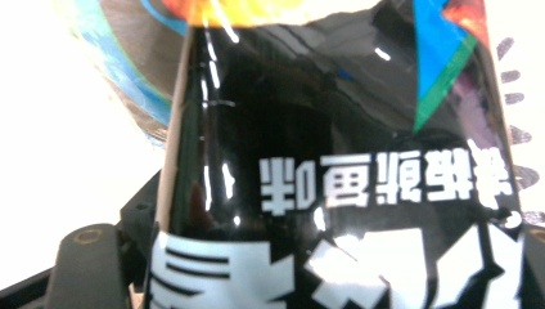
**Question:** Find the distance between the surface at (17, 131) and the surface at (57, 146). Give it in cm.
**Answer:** 1.5 centimetres

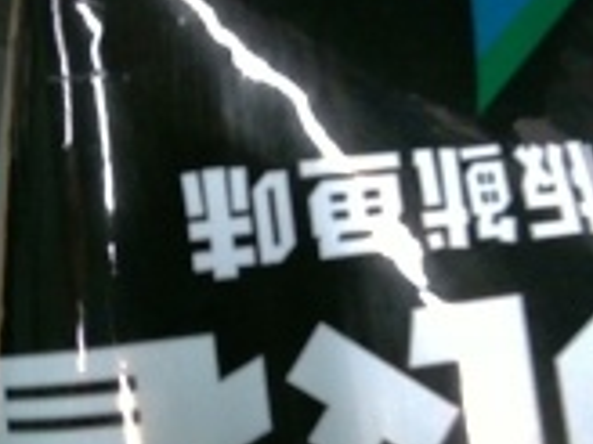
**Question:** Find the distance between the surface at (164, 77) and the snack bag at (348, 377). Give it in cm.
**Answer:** 2.8 centimetres

